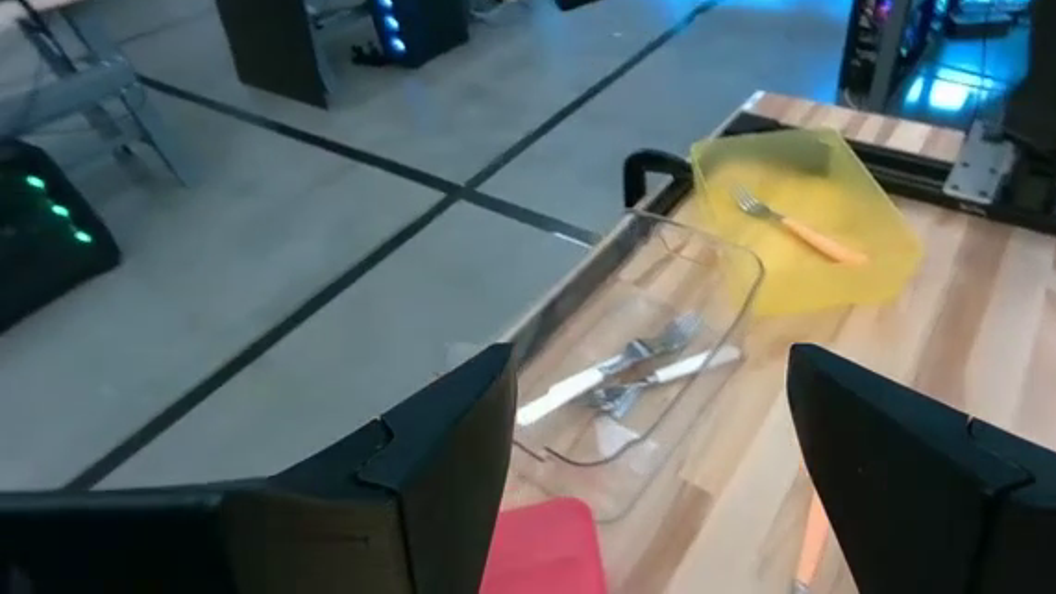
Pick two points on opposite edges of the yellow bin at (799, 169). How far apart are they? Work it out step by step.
Physical size ≈ 20.2 cm
Edges: (709, 231), (896, 208)
Apparent size = sqrt((896 - 709)^2 + (231 - 208)^2) = 188 px
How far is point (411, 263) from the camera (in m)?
2.06
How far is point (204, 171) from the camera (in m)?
2.67
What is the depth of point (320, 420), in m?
1.59
